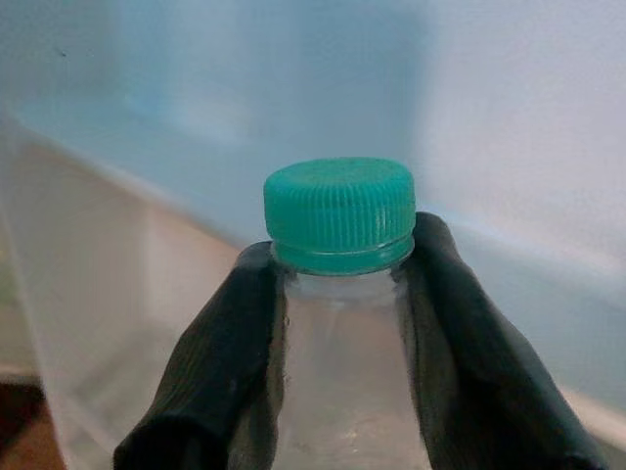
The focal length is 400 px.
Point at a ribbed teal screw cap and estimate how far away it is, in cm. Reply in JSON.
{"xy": [339, 214], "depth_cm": 7.0}
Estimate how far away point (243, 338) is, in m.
0.063
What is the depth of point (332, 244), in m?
0.072
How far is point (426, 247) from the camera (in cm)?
8.0
